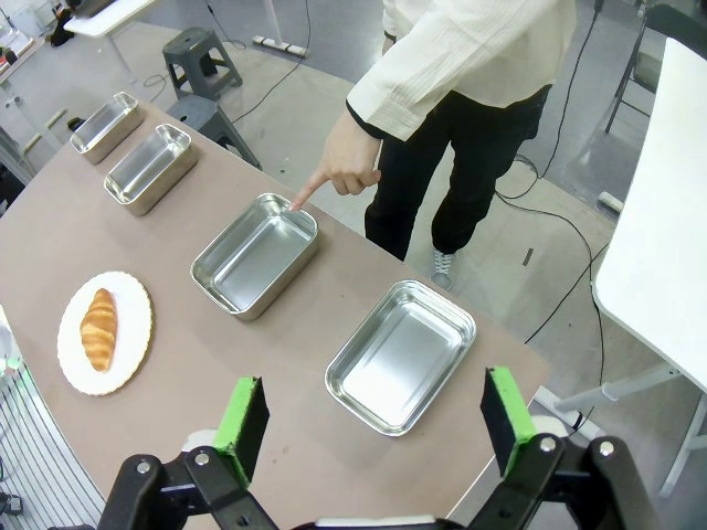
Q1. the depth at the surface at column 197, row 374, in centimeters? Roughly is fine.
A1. That's 55 cm.

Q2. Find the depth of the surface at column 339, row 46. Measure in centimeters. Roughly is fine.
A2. I'd estimate 226 cm.

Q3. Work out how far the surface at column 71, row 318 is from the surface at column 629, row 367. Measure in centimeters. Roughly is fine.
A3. Straight line: 178 cm.

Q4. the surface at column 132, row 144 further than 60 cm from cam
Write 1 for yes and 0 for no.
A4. 1

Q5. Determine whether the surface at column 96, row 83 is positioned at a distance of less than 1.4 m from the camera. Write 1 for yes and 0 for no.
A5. 0

